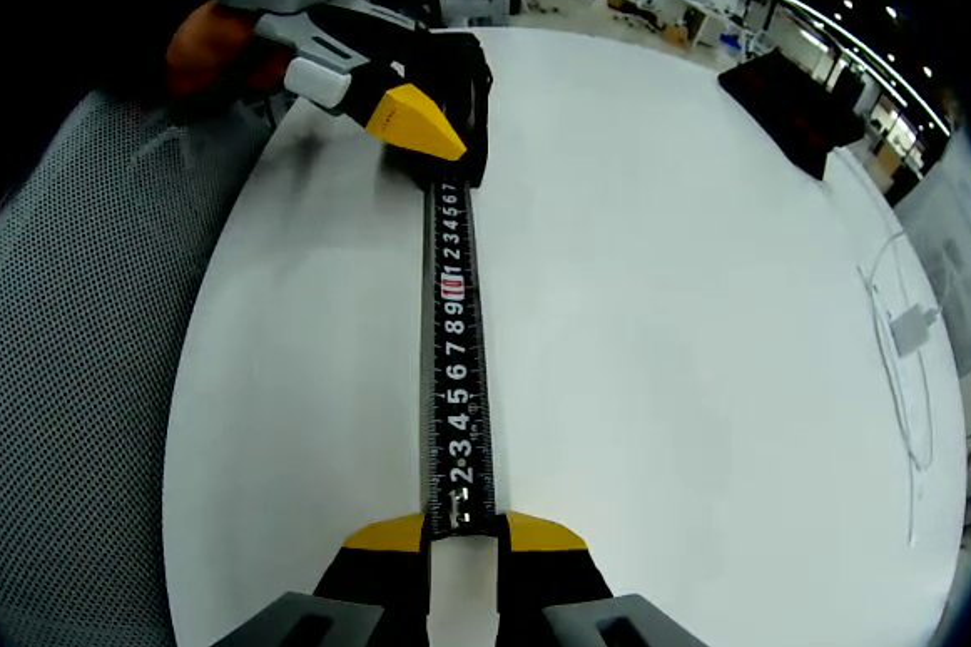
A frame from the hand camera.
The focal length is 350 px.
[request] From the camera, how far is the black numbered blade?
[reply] 4.7 inches
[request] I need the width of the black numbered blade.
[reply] 0.8 inches
